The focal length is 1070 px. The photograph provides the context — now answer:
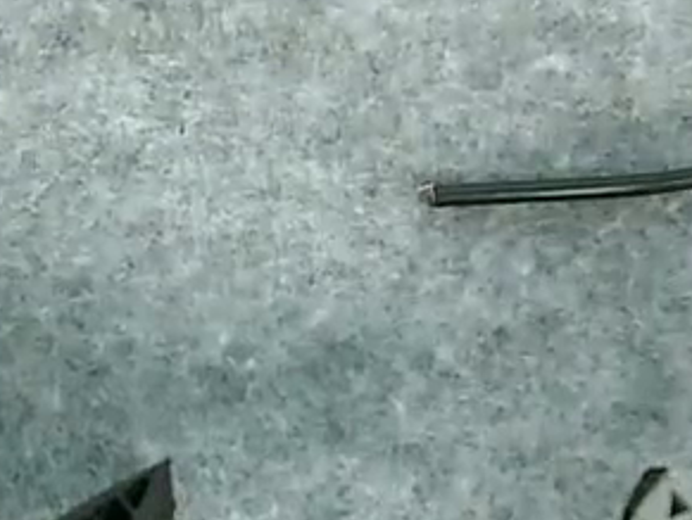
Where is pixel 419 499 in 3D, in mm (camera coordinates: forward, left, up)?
(163, -11, -36)

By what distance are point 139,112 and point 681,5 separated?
0.09m

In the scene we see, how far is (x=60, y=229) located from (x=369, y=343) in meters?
0.05

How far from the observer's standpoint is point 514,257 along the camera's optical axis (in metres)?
0.17

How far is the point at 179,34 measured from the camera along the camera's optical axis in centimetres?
17.4

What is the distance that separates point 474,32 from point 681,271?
0.05 meters

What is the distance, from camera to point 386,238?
17.0cm

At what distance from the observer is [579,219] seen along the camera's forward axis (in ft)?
0.57

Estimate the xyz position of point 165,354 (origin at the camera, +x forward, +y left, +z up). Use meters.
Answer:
(0.164, 0.028, -0.015)

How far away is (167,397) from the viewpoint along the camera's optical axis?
0.16 m

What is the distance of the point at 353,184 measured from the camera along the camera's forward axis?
0.17 metres

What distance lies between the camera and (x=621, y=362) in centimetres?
16.9

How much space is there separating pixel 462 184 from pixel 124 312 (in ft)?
0.19

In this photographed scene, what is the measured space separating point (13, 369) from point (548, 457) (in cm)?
8.3

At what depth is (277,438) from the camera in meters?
0.16

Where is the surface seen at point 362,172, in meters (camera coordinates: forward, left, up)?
(0.172, -0.003, 0.014)

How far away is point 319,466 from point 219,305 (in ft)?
0.10

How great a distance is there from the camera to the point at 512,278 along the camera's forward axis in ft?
0.56
